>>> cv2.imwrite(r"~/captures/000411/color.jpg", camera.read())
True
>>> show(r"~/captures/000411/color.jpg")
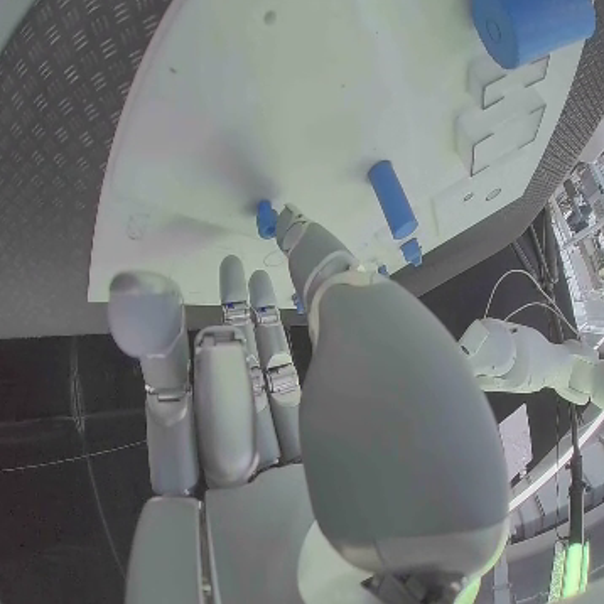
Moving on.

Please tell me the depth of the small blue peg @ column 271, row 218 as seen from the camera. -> 131 millimetres
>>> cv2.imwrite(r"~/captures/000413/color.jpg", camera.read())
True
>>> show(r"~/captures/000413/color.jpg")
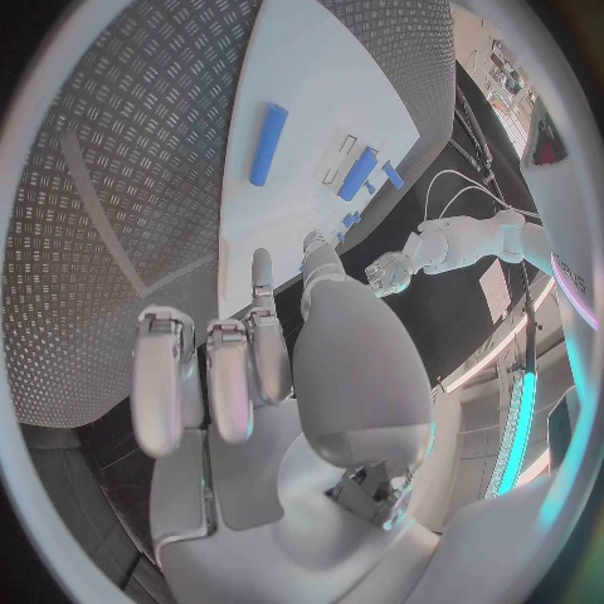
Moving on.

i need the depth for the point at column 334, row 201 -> 261 millimetres
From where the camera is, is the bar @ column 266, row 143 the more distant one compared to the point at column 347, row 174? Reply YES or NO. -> NO
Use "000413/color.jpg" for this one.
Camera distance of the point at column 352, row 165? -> 174 millimetres
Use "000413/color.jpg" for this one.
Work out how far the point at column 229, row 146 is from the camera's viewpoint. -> 93 millimetres
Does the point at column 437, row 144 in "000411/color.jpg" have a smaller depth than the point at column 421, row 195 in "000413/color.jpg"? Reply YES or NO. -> YES
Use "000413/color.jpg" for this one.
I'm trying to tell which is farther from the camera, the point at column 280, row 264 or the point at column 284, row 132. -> the point at column 280, row 264
